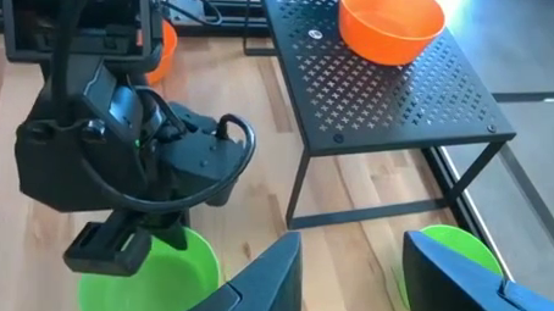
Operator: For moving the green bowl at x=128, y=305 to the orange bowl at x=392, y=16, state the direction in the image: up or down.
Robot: Up.
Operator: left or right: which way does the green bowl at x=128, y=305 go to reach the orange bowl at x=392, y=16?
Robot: Right.
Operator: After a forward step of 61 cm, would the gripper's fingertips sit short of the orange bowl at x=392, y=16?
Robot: No.
